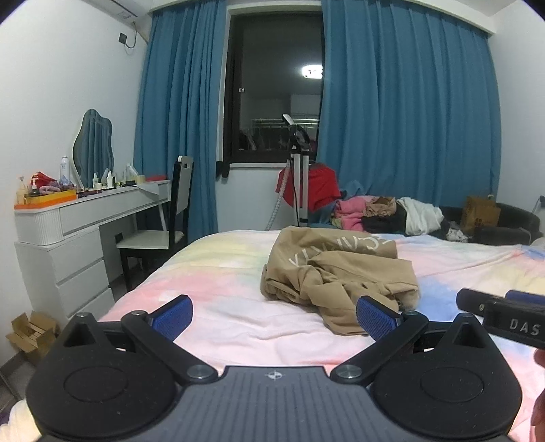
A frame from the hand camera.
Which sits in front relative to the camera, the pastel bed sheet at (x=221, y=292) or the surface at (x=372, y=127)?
The pastel bed sheet at (x=221, y=292), it seems.
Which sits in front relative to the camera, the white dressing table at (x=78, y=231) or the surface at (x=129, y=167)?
The white dressing table at (x=78, y=231), it seems.
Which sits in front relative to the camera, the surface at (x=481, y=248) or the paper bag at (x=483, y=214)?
The surface at (x=481, y=248), it seems.
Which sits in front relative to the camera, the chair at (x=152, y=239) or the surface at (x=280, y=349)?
The surface at (x=280, y=349), it seems.
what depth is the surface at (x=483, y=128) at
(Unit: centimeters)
The depth is 163.4 cm.
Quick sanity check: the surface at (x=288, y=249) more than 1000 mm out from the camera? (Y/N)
N
